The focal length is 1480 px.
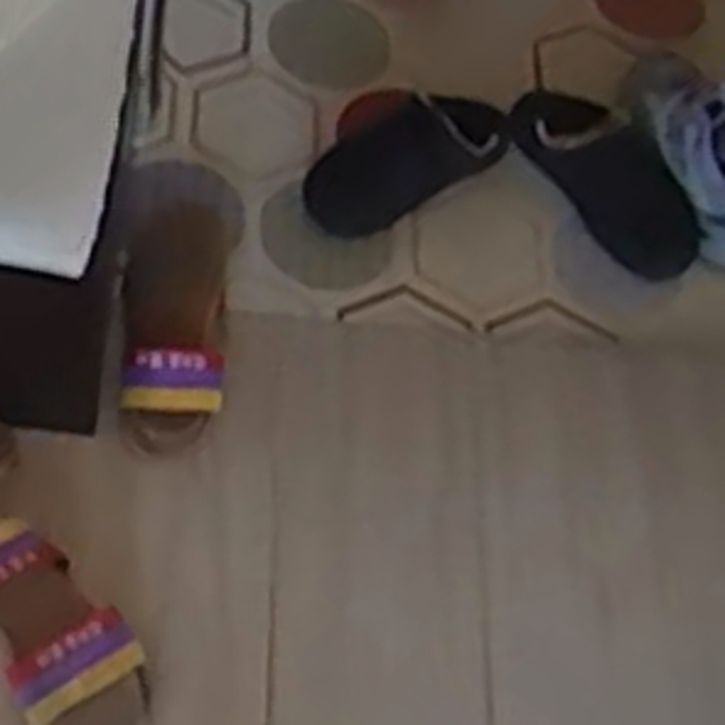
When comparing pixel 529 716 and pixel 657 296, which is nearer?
pixel 529 716

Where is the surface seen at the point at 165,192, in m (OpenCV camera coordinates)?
(-0.207, -0.179, 1.548)

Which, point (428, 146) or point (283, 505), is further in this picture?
point (428, 146)

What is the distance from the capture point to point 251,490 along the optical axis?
1423 mm

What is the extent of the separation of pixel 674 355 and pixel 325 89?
0.48 metres

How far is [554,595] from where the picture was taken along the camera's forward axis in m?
1.45

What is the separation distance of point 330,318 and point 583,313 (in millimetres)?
271

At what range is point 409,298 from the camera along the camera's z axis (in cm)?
154.3

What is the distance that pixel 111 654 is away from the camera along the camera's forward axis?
1.29 m

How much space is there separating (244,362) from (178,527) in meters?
0.18

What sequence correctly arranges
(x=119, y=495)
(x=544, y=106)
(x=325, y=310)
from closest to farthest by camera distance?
1. (x=119, y=495)
2. (x=325, y=310)
3. (x=544, y=106)

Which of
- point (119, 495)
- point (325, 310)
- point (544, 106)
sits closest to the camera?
point (119, 495)

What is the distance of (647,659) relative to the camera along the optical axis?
1.43 m

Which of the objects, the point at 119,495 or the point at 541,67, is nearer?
the point at 119,495

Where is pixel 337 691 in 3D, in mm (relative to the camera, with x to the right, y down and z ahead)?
(-23, 297, 1354)

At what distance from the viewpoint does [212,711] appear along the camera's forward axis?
1.31m

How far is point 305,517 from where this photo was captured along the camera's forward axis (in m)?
1.43

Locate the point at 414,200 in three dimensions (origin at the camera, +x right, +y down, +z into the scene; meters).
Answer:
(0.054, -0.173, 1.590)

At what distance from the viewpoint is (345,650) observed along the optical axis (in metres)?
1.38

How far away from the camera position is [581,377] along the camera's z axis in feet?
5.08

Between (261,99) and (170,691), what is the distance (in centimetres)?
69.2

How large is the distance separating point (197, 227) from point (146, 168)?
100 millimetres

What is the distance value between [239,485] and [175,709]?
22.7 cm
